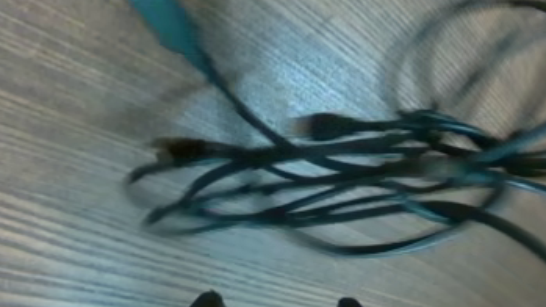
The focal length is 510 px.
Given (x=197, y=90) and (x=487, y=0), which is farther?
(x=487, y=0)

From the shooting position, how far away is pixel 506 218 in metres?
0.424

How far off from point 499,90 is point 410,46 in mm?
98

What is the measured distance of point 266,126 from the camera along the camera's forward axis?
249 millimetres

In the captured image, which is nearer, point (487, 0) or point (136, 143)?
point (136, 143)

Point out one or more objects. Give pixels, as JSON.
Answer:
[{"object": "cables", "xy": [412, 163]}]

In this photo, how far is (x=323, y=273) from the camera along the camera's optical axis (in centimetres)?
33.3

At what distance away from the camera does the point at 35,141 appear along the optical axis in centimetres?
19.7

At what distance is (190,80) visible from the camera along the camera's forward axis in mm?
216

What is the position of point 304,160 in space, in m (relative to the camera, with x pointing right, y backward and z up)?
(0.017, -0.272, -0.004)

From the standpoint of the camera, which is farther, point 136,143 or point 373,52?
point 373,52

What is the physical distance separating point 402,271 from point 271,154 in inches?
7.16

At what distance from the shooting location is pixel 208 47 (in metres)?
0.213

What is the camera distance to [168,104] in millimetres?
217

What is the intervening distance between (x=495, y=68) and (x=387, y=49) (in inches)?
3.80

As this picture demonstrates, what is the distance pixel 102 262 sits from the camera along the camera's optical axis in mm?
241

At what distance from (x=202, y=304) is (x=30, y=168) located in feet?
0.469

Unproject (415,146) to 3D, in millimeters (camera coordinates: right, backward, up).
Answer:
(88, -314, 5)
